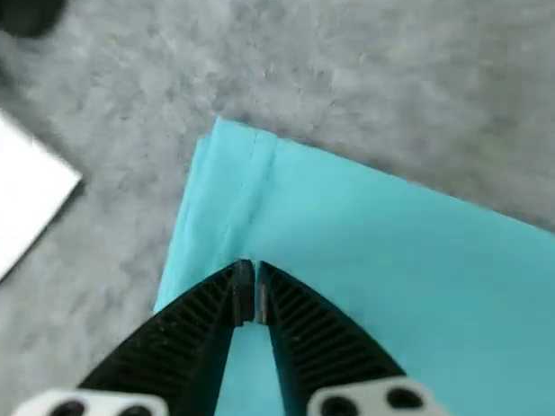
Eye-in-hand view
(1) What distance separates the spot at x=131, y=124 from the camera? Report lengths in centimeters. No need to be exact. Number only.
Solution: 14
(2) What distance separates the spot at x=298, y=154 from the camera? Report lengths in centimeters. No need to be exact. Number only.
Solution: 14
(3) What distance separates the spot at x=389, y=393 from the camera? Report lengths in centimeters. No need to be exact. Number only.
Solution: 8
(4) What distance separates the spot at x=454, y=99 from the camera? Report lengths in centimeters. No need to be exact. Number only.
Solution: 14
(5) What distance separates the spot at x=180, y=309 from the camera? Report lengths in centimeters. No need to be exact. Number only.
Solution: 10
